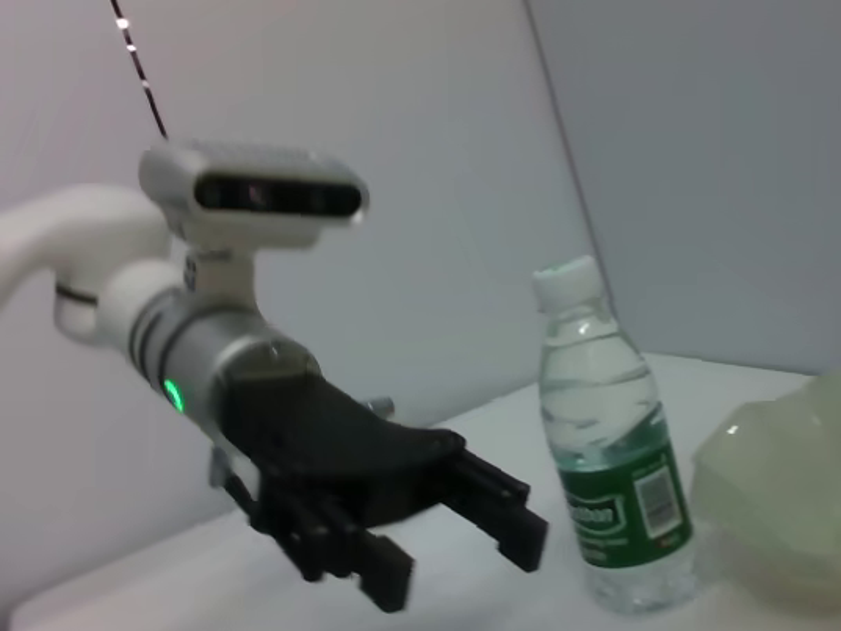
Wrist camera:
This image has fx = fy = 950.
What's the length of the vector from the bottle @ [614, 453] to the plate @ [816, 503]? [mm]
Answer:
140 millimeters
Tell me the actual length of the bottle. [mm]
Answer:
I'd guess 176 millimeters.
With the gripper opened to 30 millimeters, will the bottle fit between the fingers?
Answer:
no
Which is farther away in this picture, the bottle or the plate?
Answer:
The plate is more distant.
